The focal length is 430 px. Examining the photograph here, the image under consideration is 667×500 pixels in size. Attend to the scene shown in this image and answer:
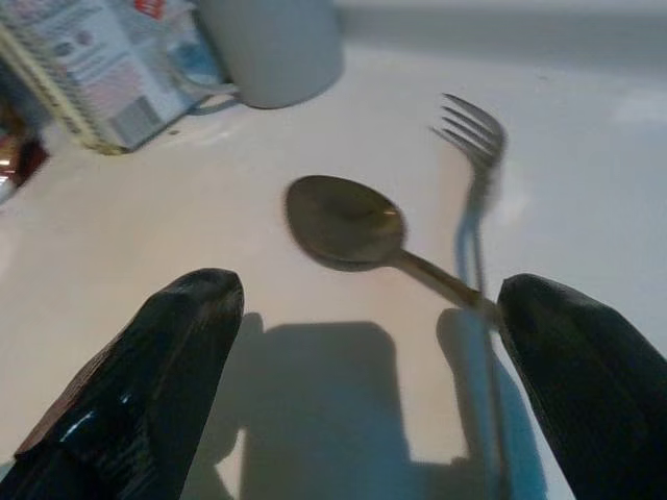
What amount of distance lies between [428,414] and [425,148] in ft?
0.43

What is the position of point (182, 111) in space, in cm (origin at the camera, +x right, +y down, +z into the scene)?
(-10.3, -9.5, 28.1)

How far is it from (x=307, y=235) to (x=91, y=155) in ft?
0.75

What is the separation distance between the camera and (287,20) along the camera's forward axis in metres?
0.23

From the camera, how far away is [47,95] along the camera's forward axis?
0.25m

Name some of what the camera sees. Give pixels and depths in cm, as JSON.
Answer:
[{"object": "blurred fork", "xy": [471, 136], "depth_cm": 20.7}, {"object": "spoon", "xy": [344, 219], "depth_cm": 18.3}]

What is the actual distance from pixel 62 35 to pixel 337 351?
22.0 centimetres

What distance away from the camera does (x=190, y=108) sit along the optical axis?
0.933ft

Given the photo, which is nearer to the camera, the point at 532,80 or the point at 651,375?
the point at 651,375

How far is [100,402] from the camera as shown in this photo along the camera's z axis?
59 mm

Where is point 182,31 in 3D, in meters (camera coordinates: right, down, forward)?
(-0.095, -0.137, 0.258)

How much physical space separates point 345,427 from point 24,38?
245 mm

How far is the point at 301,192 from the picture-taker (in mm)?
204

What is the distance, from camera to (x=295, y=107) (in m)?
0.28

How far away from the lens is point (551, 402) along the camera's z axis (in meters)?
0.08

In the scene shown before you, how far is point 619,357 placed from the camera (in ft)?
0.21

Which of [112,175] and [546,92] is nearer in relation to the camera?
[546,92]
